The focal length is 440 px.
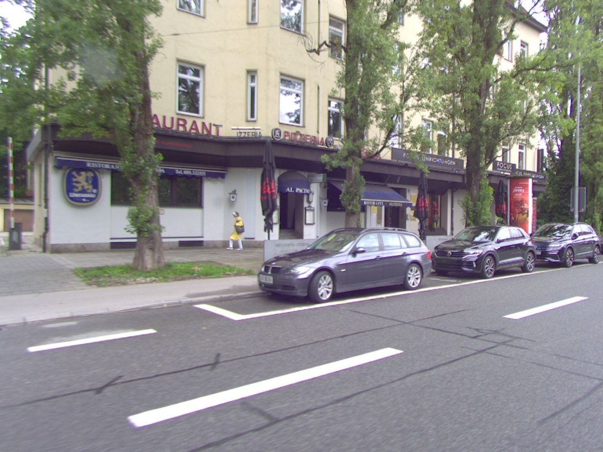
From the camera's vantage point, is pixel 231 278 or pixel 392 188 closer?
pixel 231 278

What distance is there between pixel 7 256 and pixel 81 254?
7.01 feet

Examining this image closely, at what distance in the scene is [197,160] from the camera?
64.1ft

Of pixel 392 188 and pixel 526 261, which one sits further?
pixel 392 188

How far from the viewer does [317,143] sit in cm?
2027

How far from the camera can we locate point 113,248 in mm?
17852

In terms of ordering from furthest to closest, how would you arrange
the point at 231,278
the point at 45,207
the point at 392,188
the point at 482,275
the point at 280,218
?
the point at 392,188, the point at 280,218, the point at 45,207, the point at 482,275, the point at 231,278

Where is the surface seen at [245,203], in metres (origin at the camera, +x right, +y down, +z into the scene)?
(-2.53, -0.96, 20.22)

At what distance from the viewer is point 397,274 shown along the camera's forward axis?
32.0 ft

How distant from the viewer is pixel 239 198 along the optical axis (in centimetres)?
2027

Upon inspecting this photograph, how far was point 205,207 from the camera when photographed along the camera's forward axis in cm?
1993

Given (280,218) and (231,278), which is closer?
(231,278)

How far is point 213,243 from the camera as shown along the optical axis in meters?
20.2

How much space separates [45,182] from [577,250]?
1994 cm

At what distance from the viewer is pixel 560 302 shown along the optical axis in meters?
8.09

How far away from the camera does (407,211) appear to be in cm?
2734

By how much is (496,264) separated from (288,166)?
35.8 feet

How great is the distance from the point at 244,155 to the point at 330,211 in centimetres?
658

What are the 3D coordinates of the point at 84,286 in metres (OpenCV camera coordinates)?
(-4.73, 1.28, 10.03)

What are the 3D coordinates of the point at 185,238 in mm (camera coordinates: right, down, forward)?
(-4977, 537, 19420)

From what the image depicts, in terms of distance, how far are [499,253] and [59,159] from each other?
15.4 m

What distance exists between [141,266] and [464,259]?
8.86 meters

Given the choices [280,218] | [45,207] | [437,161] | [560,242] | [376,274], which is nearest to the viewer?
[376,274]
